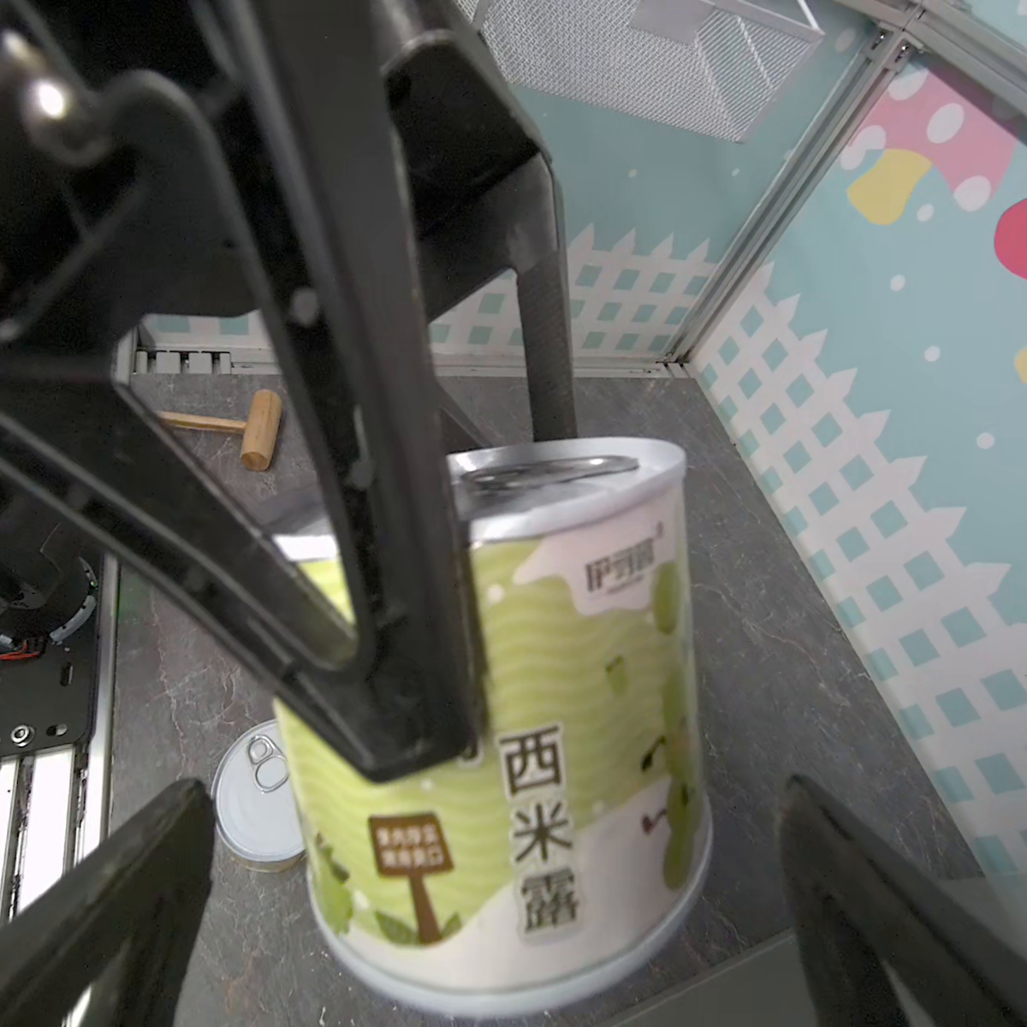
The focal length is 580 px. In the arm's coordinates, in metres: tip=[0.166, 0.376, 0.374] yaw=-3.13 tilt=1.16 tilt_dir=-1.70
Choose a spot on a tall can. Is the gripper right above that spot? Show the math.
Tall can: at (503, 879)
Spot straight below the gripper: (486, 820)
Error right in the image ~ -0.004 m
Error up in the image ~ -0.010 m
Image right, in the arm's axes = (cos(yaw), sin(yaw)) = (cos(-3.13), sin(-3.13)) = (-1.000, -0.012)
Image up, in the arm's axes = (-sin(yaw), cos(yaw)) = (0.012, -1.000)
Move = error right * image right + error up * image up = -0.004 * (-1.000, -0.012) + (-0.010) * (0.012, -1.000) = (0.004, 0.010) m
Goal = tip + move = (0.166, 0.376) + (0.004, 0.010) = (0.170, 0.386) m
Length of the move = sqrt(0.004**2 + 0.010**2) = 0.011 m
Lined up (within 0.02 m)? 0.011 < 0.02, so yes
